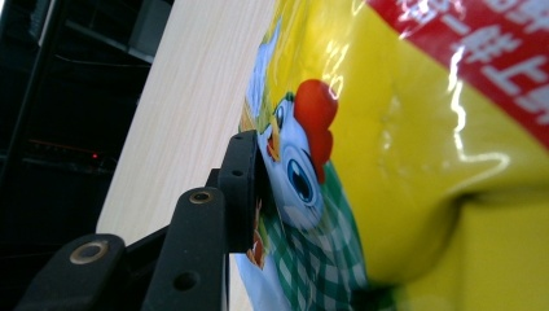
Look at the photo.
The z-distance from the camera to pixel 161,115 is 41.6 cm.
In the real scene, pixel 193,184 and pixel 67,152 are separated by 176.8 cm, point to point.
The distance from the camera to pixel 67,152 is 166.6 cm.
